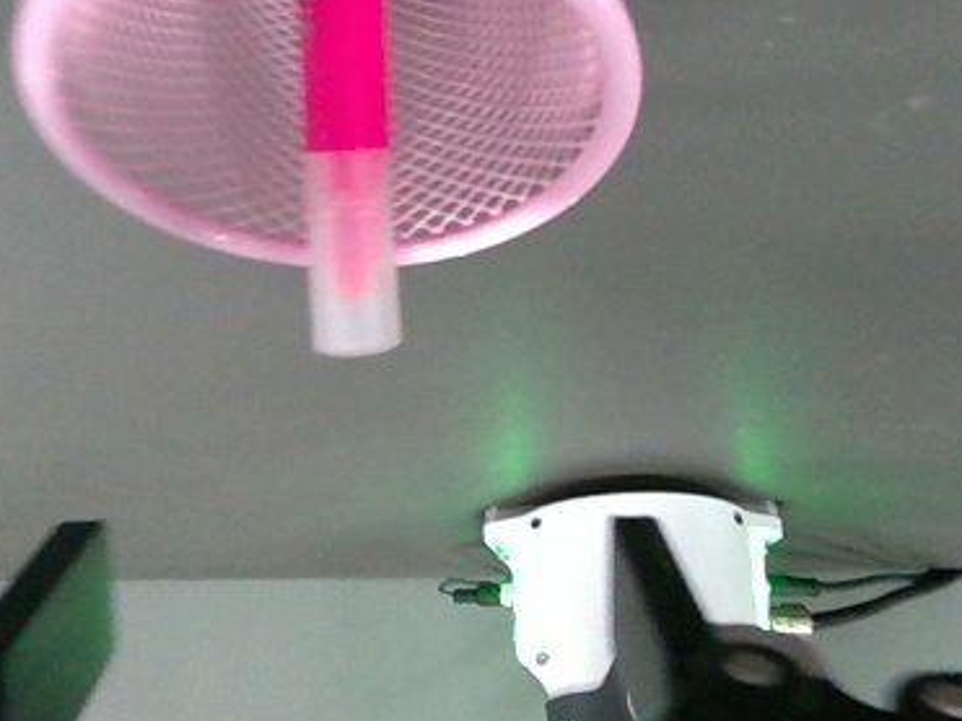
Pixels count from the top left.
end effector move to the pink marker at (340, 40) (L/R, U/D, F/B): Left: 4 millimetres, up: 91 millimetres, forward: 9 millimetres
